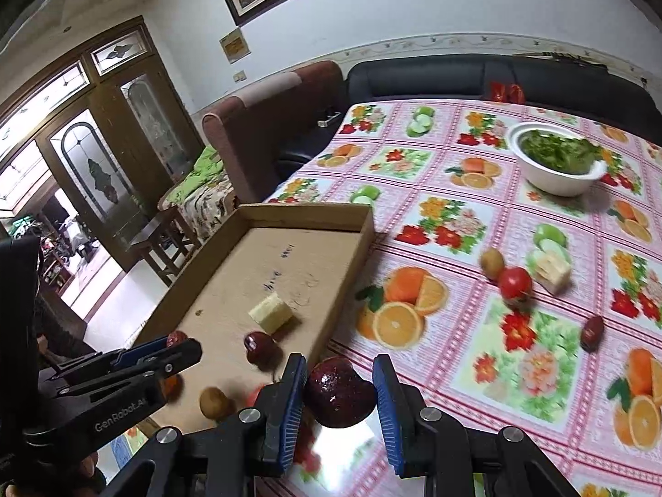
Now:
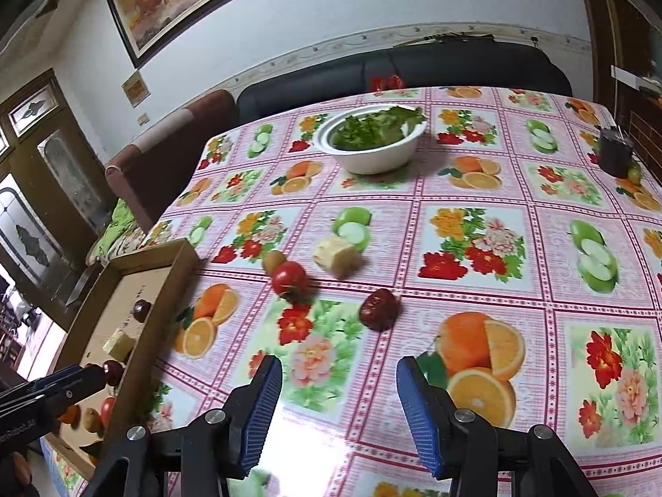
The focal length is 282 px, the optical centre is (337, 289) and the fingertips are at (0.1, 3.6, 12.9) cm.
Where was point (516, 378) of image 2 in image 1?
out of view
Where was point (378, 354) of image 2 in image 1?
[589, 373]
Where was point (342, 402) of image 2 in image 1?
[566, 413]
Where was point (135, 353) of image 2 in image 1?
[321, 331]
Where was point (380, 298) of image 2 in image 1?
[597, 325]
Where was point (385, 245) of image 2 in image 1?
[583, 272]
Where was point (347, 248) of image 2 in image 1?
[567, 267]
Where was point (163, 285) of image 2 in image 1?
[353, 253]
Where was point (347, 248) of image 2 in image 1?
[567, 268]
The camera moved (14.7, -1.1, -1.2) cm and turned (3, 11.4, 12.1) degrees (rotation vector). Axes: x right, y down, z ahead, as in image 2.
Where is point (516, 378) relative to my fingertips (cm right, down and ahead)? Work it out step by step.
In image 1: out of view, so can't triangulate
Depth ~ 14.9 cm
Right of the camera ~ 11.5 cm
Down from the camera ~ 5.7 cm
Offset = (right, down, depth) - fingertips = (11.5, 5.7, 14.9) - (0.1, 3.6, 12.9) = (11.4, 2.1, 2.0) cm
Between the fingers? no
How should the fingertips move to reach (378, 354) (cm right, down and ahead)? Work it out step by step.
In image 1: (589, 373)
Lens distortion: too large to triangulate
Depth ~ 19.1 cm
Right of the camera = (x - centre x) * depth / focal length = (378 - 337) * 19.1 / 282 = 2.8 cm
Down from the camera = (y - centre y) * depth / focal length = (354 - 289) * 19.1 / 282 = 4.4 cm
Offset = (right, down, depth) - fingertips = (2.8, 4.4, 19.1) - (0.1, 3.6, 12.9) = (2.7, 0.8, 6.2) cm
Between the fingers? no
